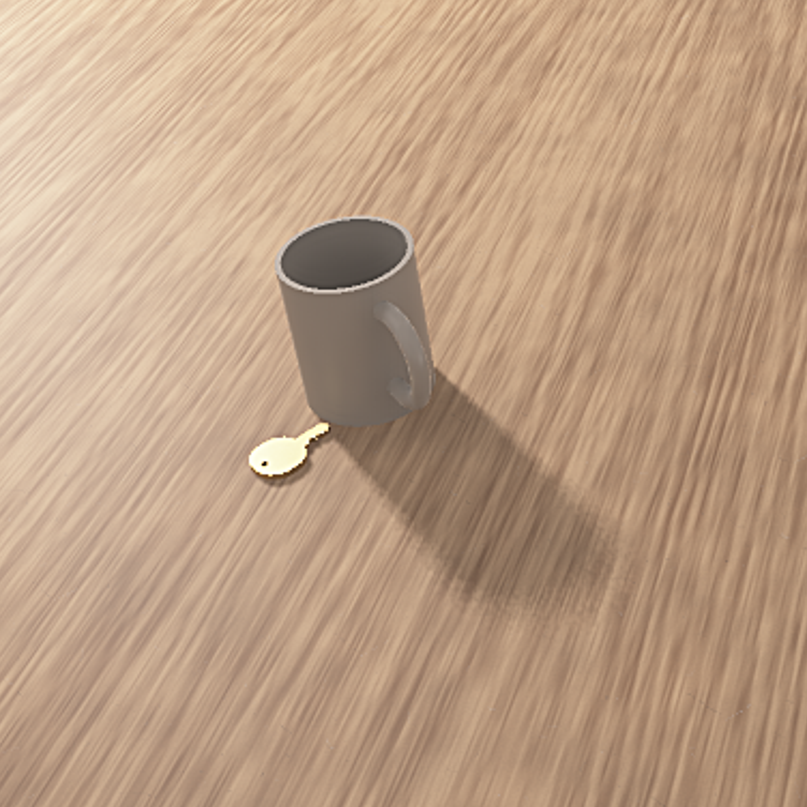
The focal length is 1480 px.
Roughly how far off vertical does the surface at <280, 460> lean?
~89 degrees
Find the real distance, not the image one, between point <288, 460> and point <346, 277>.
~0.107 m
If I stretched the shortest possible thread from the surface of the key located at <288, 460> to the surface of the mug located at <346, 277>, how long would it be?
~0.004 m
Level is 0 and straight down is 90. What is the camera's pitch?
~37 degrees
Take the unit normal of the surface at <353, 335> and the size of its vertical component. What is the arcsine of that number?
~0 degrees
